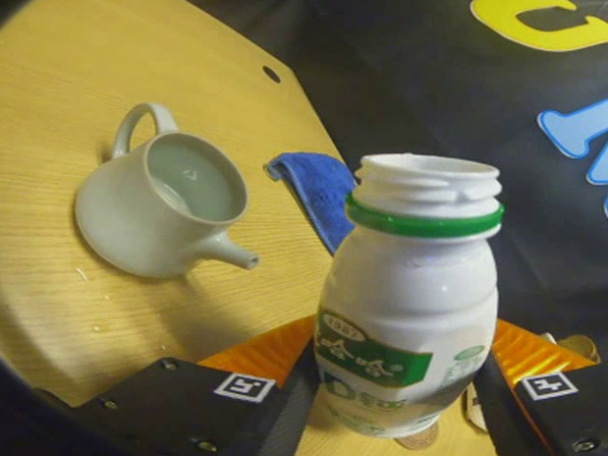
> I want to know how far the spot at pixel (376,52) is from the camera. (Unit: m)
0.488 m
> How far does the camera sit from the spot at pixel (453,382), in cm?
8.4 cm
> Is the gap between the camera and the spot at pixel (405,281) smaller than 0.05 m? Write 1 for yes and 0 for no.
0
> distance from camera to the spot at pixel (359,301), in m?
0.080 m
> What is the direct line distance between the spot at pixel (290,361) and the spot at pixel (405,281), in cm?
6.0 cm
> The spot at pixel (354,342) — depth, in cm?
8.3 cm
